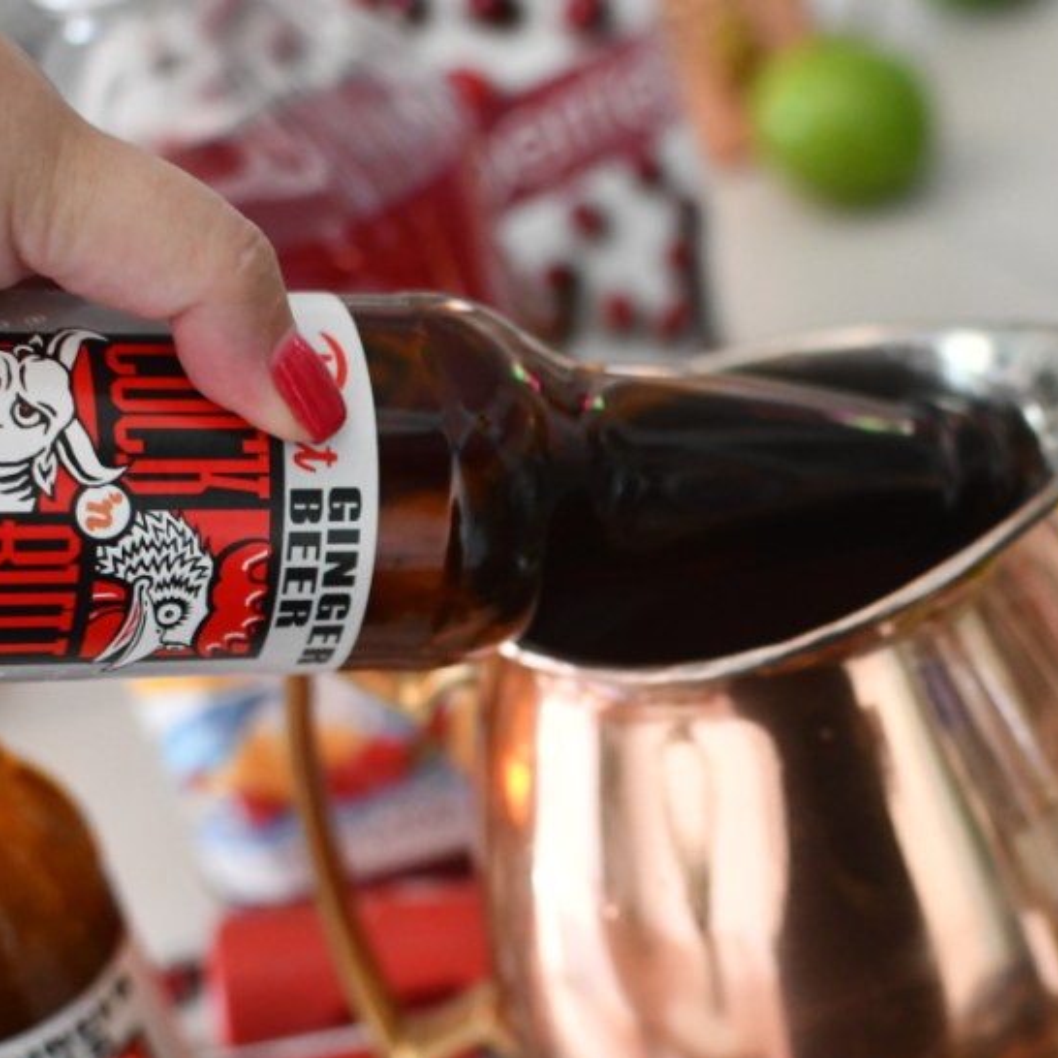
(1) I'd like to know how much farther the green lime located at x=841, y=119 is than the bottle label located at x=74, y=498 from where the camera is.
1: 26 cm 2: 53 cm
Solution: 2
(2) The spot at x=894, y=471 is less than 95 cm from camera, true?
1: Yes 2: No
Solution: 1
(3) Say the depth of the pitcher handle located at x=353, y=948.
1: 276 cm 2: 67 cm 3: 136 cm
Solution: 2
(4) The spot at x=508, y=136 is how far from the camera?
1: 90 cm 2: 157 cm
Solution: 1
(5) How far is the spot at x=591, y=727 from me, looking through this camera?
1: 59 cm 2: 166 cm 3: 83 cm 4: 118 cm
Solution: 1
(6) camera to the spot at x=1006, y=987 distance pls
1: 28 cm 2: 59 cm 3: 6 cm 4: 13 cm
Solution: 2
